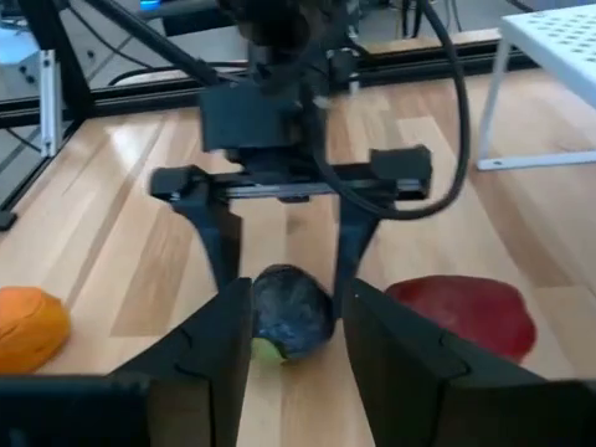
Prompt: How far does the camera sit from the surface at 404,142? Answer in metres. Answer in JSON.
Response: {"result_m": 0.463}

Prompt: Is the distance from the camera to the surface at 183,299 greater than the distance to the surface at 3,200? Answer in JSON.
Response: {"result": false}

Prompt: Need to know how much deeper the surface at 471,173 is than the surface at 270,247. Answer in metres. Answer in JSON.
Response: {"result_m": 0.057}

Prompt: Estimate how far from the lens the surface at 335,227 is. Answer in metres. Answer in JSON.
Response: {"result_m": 0.367}

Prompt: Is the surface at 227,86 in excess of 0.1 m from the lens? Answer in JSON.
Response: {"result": true}

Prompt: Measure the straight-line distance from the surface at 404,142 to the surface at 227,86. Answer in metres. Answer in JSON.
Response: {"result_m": 0.304}

